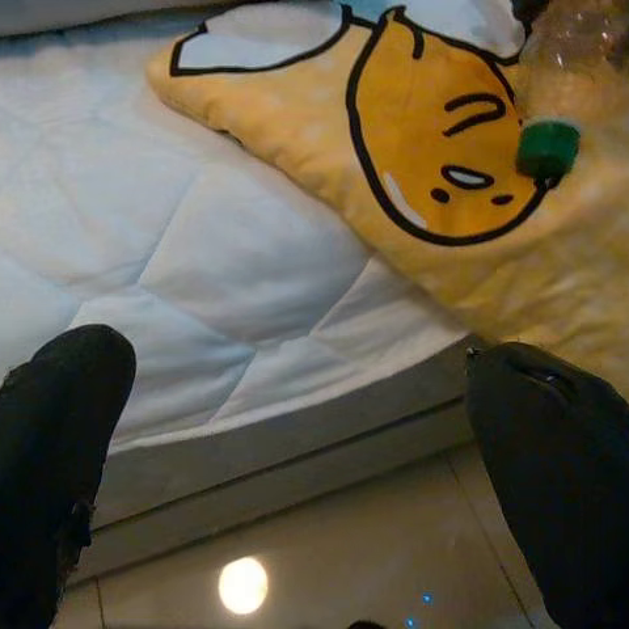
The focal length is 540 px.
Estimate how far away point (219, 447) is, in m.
0.441
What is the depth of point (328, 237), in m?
0.319
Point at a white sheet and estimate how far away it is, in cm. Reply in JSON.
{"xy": [19, 197], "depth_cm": 34.3}
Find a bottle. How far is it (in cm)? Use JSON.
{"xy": [575, 58], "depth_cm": 30.0}
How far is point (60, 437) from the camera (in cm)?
7.0
